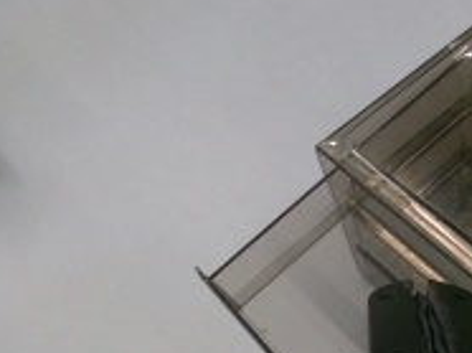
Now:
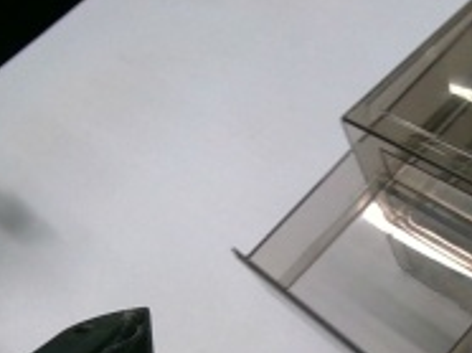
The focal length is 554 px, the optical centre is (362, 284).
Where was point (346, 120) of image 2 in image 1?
[320, 150]
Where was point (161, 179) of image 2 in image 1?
[131, 136]
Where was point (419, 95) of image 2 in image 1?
[394, 130]
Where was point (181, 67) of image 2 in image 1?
[162, 12]
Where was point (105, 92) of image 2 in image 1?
[78, 26]
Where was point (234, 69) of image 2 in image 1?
[218, 26]
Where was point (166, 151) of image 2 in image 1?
[139, 106]
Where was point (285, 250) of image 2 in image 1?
[247, 270]
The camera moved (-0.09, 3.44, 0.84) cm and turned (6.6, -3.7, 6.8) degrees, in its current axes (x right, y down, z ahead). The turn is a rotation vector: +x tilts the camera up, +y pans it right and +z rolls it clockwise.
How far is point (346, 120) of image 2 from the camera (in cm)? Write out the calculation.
In image 1: (320, 150)
Lens distortion: small
With the camera's turn undone = (320, 150) rotated by (-6.6, 3.7, -6.8) degrees = (345, 220)
Disparity in y = 220 - 120 = 100 px
Pixels from centre = 220 - 284 = -64 px
Depth = (focal length × move down - pixels from centre × move ahead) / disparity = (554 × 3.44 - (-64) × 0.84) / 100 = (1905.76 - (-53.76)) / 100 = 1959.52 / 100 = 19.6 cm
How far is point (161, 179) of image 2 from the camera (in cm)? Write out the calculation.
In image 1: (131, 136)
Lens distortion: small
With the camera's turn undone = (131, 136) rotated by (-6.6, 3.7, -6.8) degrees = (165, 230)
Disparity in y = 230 - 179 = 51 px
Pixels from centre = 230 - 284 = -54 px
Depth = (focal length × move down - pixels from centre × move ahead) / disparity = (554 × 3.44 - (-54) × 0.84) / 51 = (1905.76 - (-45.36)) / 51 = 1951.12 / 51 = 38.3 cm
